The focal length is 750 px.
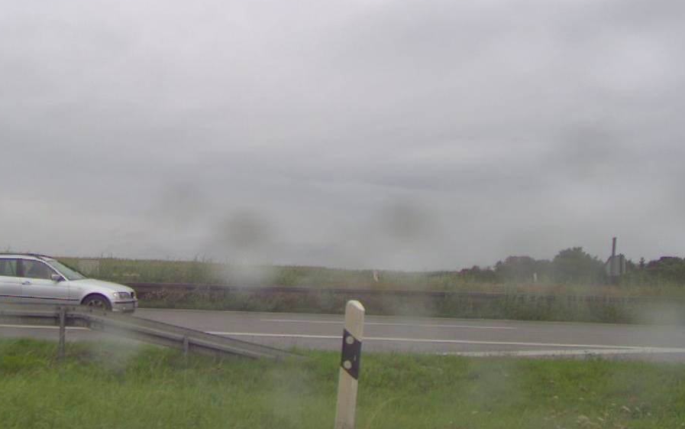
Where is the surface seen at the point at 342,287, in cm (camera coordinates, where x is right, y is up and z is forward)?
(-7, -214, 2343)

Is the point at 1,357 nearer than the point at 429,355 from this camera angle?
Yes

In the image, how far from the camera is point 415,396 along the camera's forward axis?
8876mm

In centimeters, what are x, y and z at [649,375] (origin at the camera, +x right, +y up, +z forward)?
(391, -203, 1072)

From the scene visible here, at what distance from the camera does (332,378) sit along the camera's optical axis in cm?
971

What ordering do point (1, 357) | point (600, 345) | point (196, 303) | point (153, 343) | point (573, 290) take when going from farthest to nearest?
point (573, 290)
point (196, 303)
point (600, 345)
point (153, 343)
point (1, 357)

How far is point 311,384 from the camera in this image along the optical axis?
373 inches

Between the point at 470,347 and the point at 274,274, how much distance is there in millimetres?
12147

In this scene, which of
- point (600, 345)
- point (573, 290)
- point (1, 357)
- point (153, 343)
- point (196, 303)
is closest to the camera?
point (1, 357)

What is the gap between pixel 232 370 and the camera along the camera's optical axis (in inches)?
385

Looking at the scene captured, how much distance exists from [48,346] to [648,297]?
743 inches

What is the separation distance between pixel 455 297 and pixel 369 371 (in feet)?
45.7

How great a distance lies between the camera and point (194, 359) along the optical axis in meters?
10.1

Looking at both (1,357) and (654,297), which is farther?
(654,297)

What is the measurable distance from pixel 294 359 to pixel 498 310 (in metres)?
13.9

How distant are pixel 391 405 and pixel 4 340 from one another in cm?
592

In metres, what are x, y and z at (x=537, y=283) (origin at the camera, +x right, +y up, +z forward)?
(5.74, -2.04, 24.32)

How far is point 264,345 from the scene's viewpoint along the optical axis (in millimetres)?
10538

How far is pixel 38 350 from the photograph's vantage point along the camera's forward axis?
10132mm

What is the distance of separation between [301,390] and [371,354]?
72.4 inches

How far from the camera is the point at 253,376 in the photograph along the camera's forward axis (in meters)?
9.75

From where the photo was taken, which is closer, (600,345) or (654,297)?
(600,345)

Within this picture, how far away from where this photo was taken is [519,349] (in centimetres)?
1147
